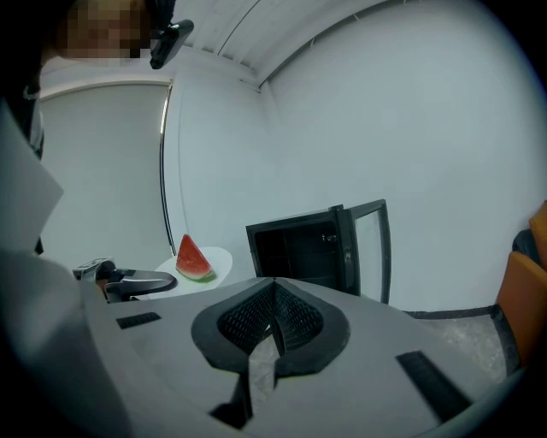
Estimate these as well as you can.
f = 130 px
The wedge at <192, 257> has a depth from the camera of 17.5 centimetres.
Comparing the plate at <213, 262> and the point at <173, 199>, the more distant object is the point at <173, 199>.
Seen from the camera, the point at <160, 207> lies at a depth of 75.6 centimetres.
